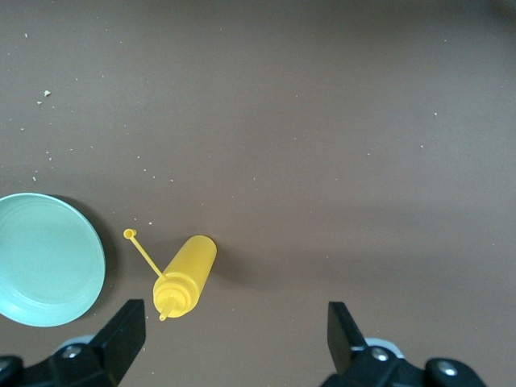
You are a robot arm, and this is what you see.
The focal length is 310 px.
Report the distance the yellow plastic squeeze bottle seen at (x=178, y=286) lies ahead of the fingertips along the gripper's heading. 133mm
On which side, left or right, of the fingers is the yellow plastic squeeze bottle seen at (x=178, y=286)? left
